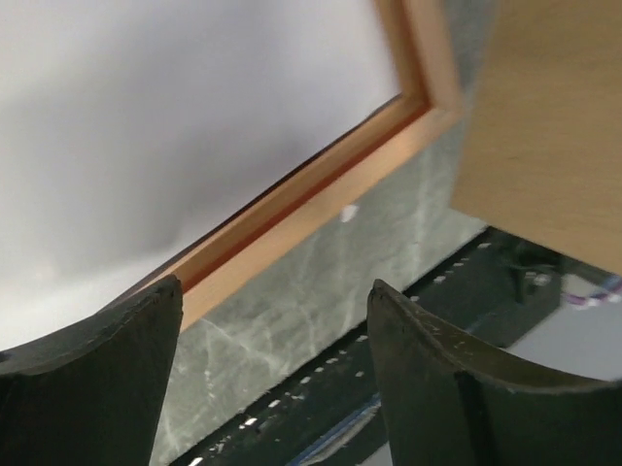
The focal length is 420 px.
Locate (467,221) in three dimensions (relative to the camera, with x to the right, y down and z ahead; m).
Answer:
(0.095, -0.007, 0.259)

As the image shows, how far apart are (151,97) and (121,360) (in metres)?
0.093

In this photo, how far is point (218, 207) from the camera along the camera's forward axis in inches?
6.84

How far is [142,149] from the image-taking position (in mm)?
150

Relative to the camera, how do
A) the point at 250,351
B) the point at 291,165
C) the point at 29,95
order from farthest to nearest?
the point at 250,351 → the point at 291,165 → the point at 29,95

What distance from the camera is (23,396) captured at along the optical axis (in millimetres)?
59

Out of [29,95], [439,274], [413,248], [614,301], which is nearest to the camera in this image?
[29,95]

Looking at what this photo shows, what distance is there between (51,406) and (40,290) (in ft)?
0.347

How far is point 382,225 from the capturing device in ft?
0.738

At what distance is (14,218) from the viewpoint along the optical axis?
0.139 metres

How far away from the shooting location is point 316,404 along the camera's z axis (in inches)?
10.28

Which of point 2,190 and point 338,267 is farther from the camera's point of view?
point 338,267

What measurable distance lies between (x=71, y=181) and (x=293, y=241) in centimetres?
8.9

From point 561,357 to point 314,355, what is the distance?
0.282 meters

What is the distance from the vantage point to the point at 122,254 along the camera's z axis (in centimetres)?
16.2

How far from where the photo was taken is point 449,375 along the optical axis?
7.5cm

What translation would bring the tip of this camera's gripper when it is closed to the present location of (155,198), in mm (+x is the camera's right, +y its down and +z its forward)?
(-47, -32, 11)

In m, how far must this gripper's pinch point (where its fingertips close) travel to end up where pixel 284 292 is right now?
0.065

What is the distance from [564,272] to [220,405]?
0.869 ft

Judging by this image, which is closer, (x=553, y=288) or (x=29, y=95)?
(x=29, y=95)

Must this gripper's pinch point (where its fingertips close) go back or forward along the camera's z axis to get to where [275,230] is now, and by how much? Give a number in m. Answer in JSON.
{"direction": "forward", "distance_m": 0.029}

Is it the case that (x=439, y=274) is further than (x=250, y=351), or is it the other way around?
(x=439, y=274)

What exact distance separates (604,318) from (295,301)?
350 mm

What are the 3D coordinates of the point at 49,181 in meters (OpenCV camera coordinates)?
(-0.090, -0.018, 0.139)

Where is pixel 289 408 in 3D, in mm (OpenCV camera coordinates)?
(-13, 106, 251)

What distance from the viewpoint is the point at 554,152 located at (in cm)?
14.0

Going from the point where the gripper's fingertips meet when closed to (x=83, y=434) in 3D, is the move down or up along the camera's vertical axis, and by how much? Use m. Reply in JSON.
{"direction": "down", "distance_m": 0.020}
